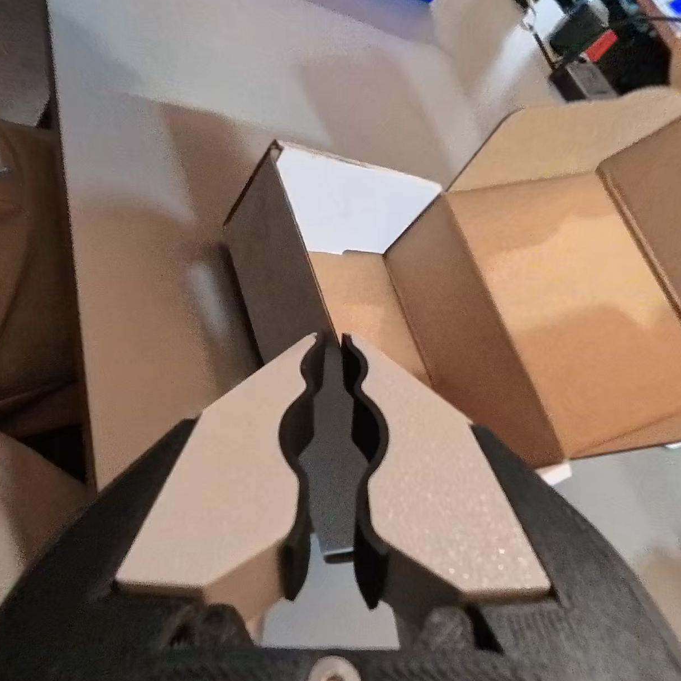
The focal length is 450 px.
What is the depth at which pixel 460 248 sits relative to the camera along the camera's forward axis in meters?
0.232

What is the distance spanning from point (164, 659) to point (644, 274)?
278mm

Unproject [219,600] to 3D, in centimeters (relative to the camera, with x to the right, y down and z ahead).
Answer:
(-1.7, 3.7, 6.1)

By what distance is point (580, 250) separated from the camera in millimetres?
244

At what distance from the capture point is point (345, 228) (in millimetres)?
233

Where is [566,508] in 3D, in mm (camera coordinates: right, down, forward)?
(38, 29, 74)

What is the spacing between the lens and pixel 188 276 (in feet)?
0.665

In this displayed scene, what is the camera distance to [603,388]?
21.5 cm

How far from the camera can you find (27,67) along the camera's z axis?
0.680 meters

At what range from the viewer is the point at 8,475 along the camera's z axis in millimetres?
211

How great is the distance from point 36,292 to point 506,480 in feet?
0.961

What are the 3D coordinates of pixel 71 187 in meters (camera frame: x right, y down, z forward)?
(-0.113, -0.062, 0.192)

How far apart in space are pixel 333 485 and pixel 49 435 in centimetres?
26.5

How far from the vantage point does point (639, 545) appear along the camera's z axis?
0.930ft

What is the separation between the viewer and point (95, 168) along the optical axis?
0.203 meters
